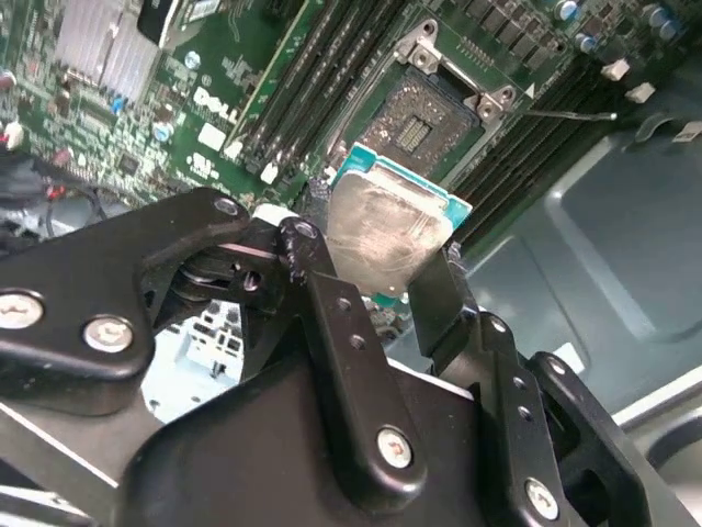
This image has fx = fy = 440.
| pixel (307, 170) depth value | 26.4 centimeters |
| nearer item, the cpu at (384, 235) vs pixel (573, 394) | Pixel (573, 394) |
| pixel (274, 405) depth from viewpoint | 6.7 centimeters |
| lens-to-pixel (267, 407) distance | 6.6 centimeters |
